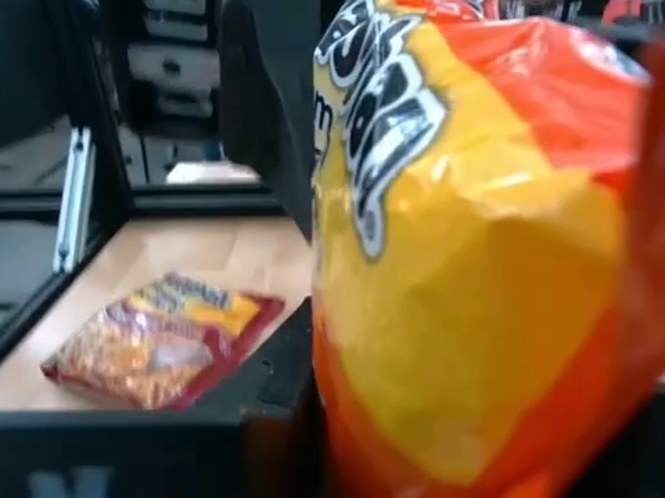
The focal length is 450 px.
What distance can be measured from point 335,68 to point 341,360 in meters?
0.053

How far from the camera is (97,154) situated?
0.472 meters

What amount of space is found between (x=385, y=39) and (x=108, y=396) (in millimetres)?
271

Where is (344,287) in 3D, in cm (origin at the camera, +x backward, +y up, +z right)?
(-6.3, -0.5, 0.2)

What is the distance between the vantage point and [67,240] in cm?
43.4

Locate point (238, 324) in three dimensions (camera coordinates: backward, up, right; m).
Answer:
(-0.301, -0.051, -0.063)

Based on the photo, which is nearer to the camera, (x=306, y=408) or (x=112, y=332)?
(x=306, y=408)

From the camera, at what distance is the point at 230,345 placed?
29.0 centimetres

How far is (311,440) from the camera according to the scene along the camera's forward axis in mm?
74

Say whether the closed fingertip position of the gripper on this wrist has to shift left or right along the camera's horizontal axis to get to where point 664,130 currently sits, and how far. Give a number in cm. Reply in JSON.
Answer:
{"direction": "right", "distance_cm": 2.2}

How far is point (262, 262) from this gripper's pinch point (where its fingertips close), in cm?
34.0

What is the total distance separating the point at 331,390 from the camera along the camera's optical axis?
66mm

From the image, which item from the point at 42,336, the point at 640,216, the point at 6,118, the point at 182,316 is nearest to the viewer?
the point at 640,216

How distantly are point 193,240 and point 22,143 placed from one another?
11.689 feet

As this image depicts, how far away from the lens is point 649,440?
38 millimetres

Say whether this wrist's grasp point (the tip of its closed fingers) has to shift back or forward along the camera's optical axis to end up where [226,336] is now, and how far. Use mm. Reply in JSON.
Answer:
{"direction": "forward", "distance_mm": 182}

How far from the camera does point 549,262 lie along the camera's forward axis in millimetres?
42

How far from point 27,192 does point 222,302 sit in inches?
15.69

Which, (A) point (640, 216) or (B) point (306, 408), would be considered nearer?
(A) point (640, 216)

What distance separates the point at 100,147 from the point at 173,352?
301 mm

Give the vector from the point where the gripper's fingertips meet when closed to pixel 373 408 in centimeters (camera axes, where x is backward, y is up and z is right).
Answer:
(5.3, -0.2, -0.4)

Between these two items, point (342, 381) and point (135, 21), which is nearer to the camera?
point (342, 381)

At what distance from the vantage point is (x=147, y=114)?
0.164 m

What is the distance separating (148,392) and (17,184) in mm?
468

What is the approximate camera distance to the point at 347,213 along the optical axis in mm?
65

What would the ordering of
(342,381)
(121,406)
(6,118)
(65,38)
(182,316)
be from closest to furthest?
(342,381) → (121,406) → (182,316) → (65,38) → (6,118)

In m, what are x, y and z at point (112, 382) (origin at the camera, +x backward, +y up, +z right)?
(-0.262, -0.079, -0.129)
